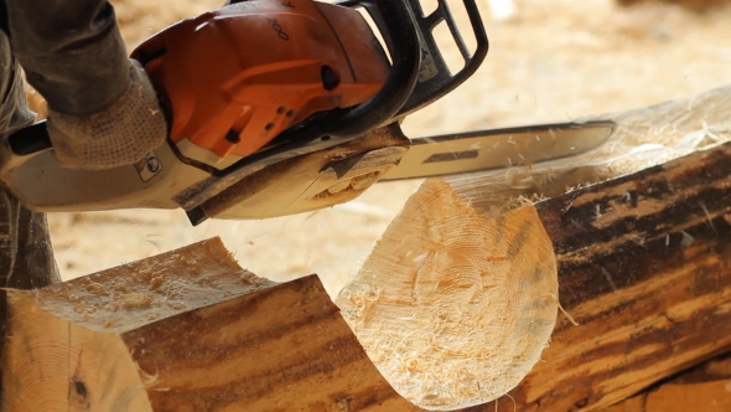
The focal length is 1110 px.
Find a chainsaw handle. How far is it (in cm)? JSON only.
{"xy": [30, 139], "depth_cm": 112.6}
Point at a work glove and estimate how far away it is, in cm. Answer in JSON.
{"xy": [112, 128], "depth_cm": 109.9}
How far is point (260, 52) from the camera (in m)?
1.162
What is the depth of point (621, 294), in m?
1.407
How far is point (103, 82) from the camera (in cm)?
106.1
